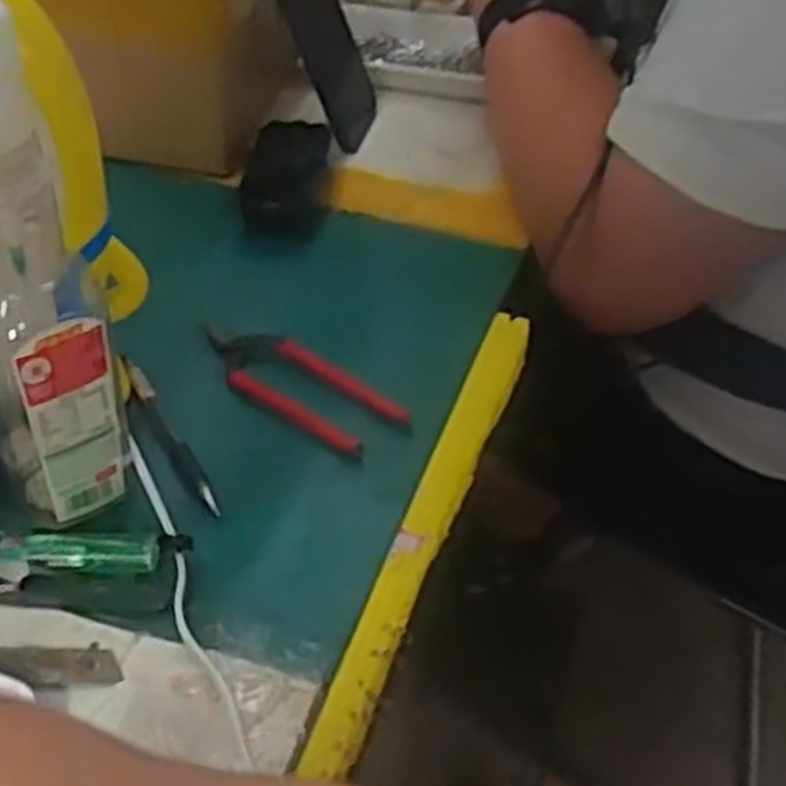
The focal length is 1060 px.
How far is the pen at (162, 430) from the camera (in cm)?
56.2
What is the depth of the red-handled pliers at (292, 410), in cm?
59.2
